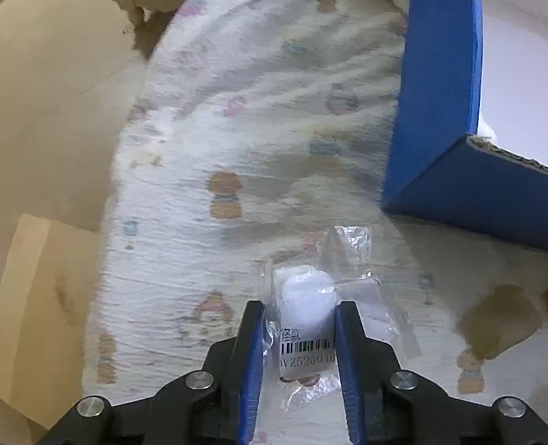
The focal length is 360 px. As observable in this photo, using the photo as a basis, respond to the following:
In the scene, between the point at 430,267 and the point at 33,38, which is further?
the point at 33,38

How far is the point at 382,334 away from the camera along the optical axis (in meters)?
0.128

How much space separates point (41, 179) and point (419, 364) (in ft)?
3.023

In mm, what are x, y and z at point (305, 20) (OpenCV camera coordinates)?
(23, -162, 257)

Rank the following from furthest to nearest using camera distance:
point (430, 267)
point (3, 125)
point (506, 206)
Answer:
1. point (3, 125)
2. point (430, 267)
3. point (506, 206)

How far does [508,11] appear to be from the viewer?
0.743 feet

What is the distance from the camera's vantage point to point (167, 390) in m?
0.077

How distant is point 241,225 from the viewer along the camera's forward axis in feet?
0.656

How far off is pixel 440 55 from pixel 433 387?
0.445 feet

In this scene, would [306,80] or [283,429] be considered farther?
[306,80]

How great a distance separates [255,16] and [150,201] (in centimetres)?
16.7

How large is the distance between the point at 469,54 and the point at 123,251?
0.624 ft

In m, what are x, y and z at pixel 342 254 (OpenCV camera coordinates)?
(0.024, 0.011, 0.126)

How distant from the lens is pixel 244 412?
75 mm

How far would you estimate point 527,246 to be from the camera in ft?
0.629

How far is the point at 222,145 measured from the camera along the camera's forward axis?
0.214 m

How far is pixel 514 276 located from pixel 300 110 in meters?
0.174

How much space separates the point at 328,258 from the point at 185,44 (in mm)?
215

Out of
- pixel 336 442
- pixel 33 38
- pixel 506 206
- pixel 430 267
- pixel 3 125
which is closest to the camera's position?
pixel 506 206

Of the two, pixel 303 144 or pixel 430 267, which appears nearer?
pixel 430 267

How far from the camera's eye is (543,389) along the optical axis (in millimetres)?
161

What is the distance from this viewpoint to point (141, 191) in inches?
8.07

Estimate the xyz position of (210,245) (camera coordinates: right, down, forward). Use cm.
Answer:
(-3.5, 1.2, 19.5)
